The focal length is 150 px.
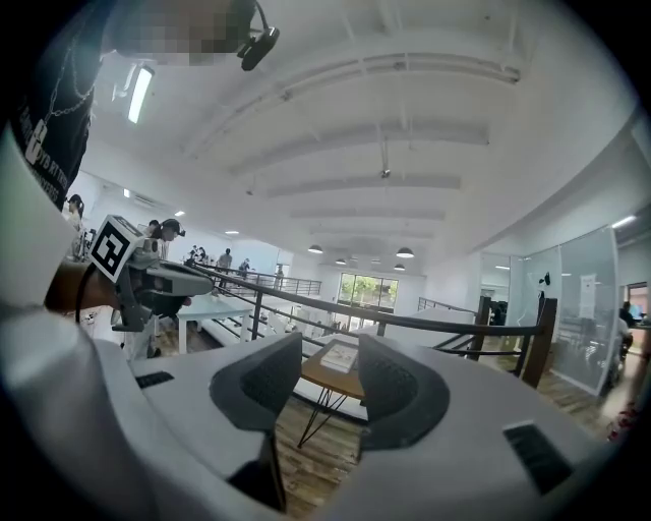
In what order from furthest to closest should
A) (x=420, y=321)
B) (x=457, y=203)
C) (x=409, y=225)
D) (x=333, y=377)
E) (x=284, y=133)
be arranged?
(x=409, y=225) → (x=457, y=203) → (x=284, y=133) → (x=420, y=321) → (x=333, y=377)

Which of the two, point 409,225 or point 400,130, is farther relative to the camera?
point 409,225

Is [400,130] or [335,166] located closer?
[400,130]

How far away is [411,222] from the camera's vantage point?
5.042 meters

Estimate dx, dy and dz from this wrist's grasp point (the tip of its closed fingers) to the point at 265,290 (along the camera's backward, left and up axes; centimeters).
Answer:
(-164.5, 73.4, -33.3)

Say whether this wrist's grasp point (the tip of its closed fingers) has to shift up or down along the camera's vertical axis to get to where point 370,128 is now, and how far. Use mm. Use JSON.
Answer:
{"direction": "up", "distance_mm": 2286}

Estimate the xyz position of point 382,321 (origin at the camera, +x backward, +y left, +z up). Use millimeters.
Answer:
(-1198, -467, -528)

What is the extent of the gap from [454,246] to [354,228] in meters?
3.777

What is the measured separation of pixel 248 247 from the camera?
6304mm

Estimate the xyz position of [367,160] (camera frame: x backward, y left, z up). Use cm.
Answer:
(-294.5, -87.2, 213.5)

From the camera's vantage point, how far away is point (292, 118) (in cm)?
207.7

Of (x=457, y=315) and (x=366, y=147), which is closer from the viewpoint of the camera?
(x=457, y=315)

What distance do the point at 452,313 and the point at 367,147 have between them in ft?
11.307

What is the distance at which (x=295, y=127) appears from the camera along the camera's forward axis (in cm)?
228.7

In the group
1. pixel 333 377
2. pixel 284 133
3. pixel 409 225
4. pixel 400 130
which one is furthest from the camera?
pixel 409 225

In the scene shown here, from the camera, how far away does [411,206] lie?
168.35 inches

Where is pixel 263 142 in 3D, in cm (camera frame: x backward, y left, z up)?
(-268.6, 136.0, 247.3)

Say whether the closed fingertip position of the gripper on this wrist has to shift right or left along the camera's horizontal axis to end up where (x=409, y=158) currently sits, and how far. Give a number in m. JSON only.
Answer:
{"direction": "right", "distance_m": 1.686}

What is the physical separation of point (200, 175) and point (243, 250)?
3.495 m

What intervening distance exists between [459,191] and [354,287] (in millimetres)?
5445

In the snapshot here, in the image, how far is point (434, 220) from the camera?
434.1 centimetres

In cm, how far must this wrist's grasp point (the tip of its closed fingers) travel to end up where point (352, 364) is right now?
95.5

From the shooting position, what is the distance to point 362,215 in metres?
5.219

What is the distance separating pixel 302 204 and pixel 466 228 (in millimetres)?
5036

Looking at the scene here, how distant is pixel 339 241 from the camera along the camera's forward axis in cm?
722.8

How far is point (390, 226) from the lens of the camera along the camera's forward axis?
575.6 centimetres

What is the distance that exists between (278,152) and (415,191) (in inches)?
139.93
